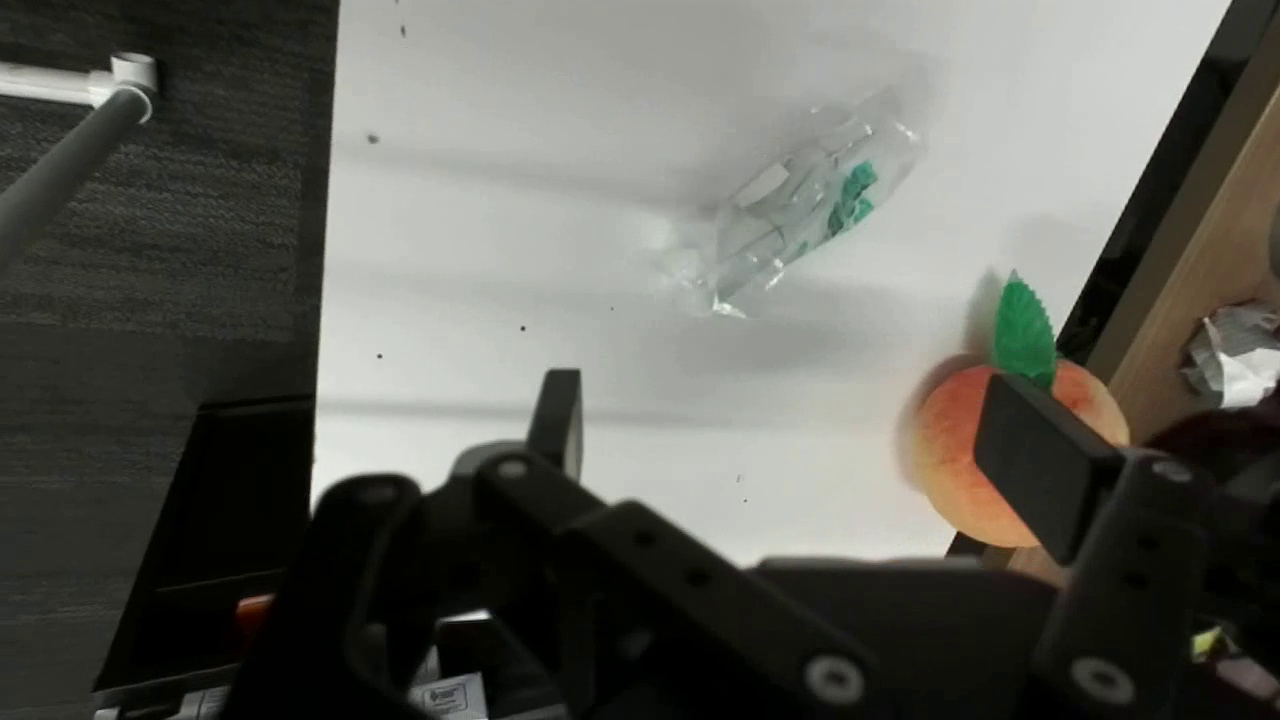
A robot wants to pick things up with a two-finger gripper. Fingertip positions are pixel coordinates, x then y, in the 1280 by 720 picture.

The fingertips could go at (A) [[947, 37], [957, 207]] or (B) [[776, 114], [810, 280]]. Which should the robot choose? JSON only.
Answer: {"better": "B", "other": "misses"}

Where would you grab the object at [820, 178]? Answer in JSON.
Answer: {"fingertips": [[791, 132], [816, 256]]}

